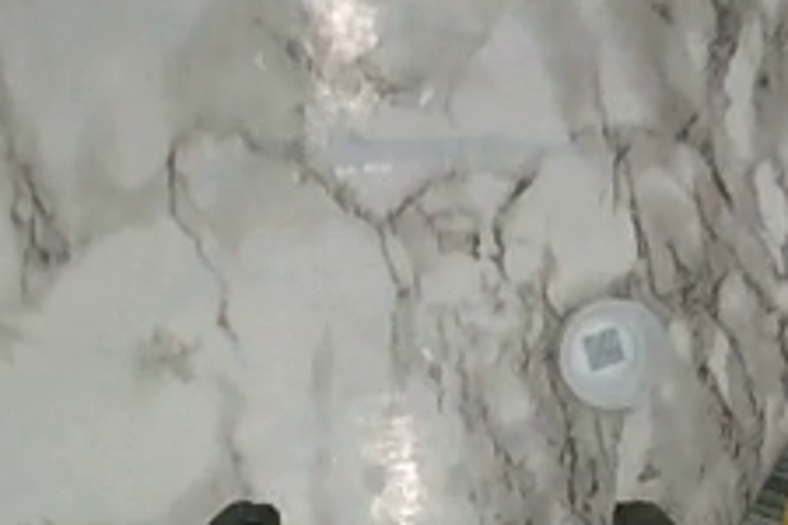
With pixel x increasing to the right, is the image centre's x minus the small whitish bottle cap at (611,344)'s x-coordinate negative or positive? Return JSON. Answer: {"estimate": "negative"}
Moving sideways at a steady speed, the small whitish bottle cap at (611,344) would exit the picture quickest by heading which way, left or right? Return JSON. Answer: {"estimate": "right"}
